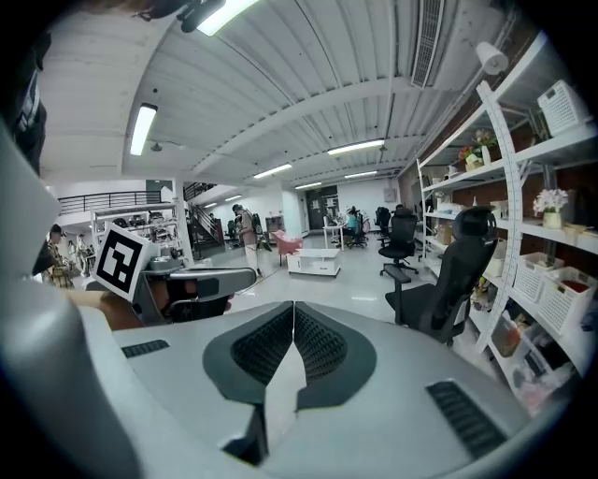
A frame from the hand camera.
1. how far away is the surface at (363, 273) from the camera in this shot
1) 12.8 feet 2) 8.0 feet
2) 8.0 feet
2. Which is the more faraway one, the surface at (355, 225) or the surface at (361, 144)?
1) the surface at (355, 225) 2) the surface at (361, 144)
1) the surface at (355, 225)
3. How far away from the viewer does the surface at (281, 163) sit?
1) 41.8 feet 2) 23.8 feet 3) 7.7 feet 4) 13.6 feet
4) 13.6 feet
